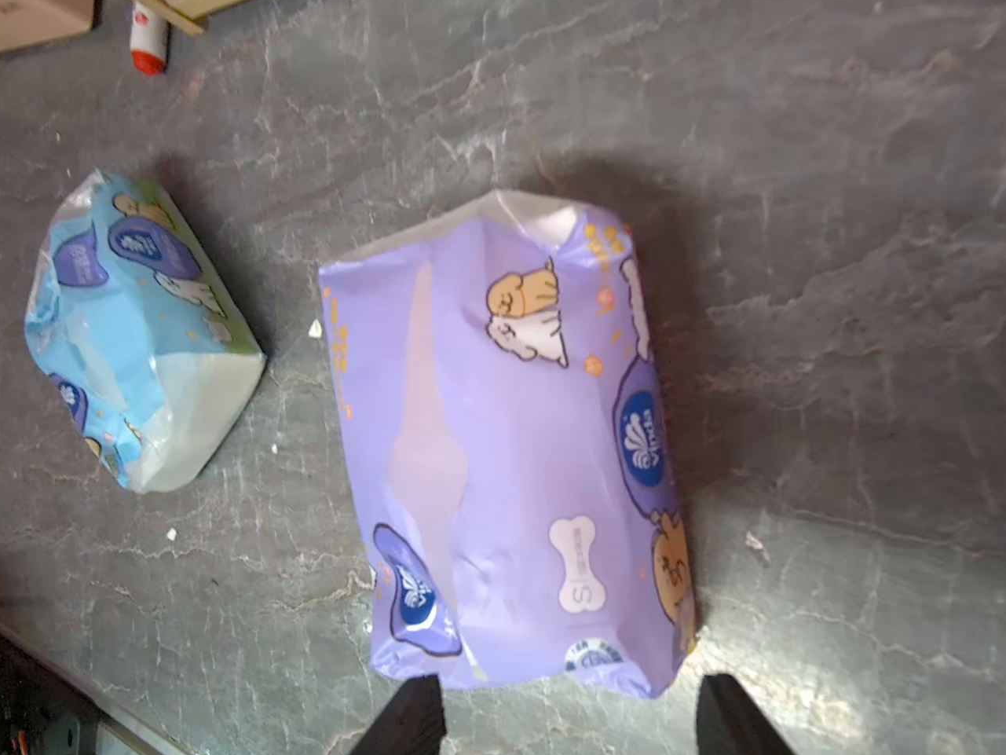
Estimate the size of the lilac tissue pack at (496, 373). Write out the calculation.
Real span ≈ 12.7 cm
Endpoints: (472, 201), (540, 678)
Apparent span = √((540 − 472)² + (678 − 201)²) = 482 px
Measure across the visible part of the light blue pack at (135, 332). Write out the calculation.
Real span ≈ 15.3 cm
Endpoints: (59, 208), (211, 455)
Apparent span = √((211 − 59)² + (455 − 208)²) = 290 px
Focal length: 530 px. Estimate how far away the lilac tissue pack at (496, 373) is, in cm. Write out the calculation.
Depth = focal length × real span / apparent span = 530 × 12.7 / 482 = 14.0 cm
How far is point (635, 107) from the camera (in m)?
0.194
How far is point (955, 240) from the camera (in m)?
0.153
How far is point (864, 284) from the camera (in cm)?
16.3
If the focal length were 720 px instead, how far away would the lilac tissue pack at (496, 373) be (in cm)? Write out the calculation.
Depth = focal length × real span / apparent span = 720 × 12.7 / 482 = 19.0 cm
